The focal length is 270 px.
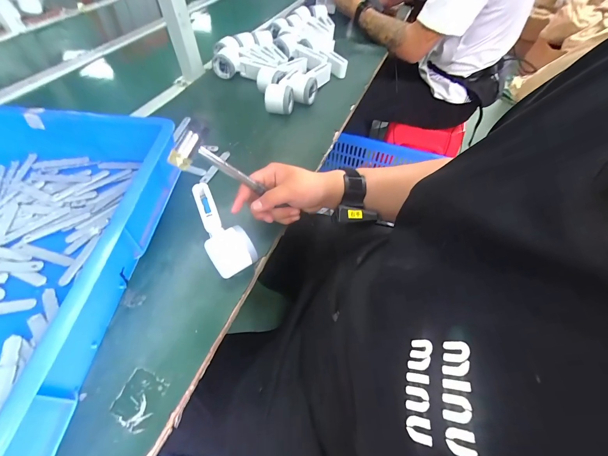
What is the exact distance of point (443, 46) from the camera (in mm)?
872

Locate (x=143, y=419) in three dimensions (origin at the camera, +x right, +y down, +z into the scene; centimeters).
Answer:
(-17.1, 20.4, 29.3)

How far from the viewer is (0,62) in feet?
2.752

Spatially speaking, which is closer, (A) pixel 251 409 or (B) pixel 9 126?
(A) pixel 251 409

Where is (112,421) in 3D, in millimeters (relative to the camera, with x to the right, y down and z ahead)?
(-204, 206, 292)

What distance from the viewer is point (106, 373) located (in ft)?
1.041

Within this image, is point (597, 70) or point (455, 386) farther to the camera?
point (597, 70)

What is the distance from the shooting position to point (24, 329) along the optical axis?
335 millimetres

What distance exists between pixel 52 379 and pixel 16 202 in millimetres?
327

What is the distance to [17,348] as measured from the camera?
0.318 m

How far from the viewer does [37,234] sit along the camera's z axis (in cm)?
40.9

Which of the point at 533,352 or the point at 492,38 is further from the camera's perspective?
the point at 492,38

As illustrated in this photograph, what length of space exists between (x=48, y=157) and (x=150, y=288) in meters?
0.359

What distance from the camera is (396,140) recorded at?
3.737 ft

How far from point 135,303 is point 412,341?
0.344m

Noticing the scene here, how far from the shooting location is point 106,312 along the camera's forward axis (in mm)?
344

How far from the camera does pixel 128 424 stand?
0.290m

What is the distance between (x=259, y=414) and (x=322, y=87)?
722 millimetres

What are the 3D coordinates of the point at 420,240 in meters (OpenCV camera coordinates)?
(0.127, 0.013, 0.299)

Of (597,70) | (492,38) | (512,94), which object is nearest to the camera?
(597,70)

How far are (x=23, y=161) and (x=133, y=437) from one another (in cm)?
52.0

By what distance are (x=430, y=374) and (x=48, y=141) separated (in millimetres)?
671

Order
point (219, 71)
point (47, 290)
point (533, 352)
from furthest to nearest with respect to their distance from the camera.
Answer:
point (219, 71) → point (47, 290) → point (533, 352)
